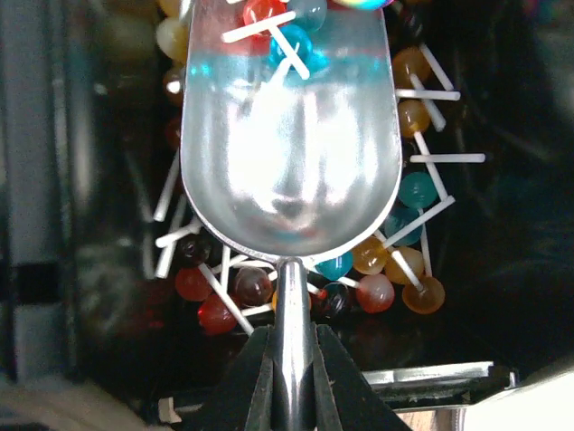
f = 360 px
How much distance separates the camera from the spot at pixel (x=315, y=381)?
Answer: 6.8cm.
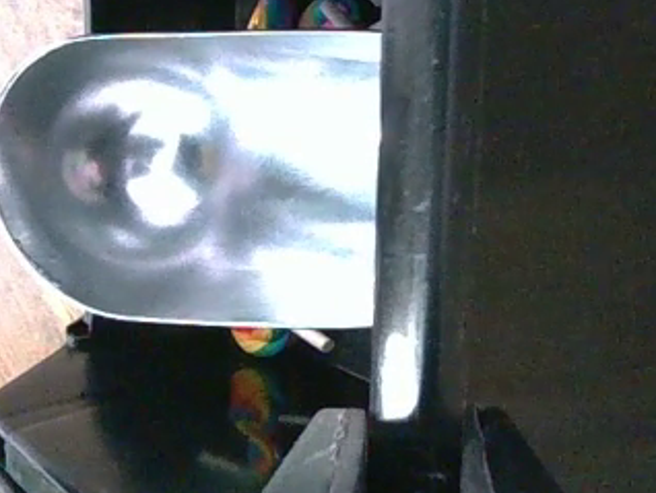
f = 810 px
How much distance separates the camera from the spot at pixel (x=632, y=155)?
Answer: 11.0cm.
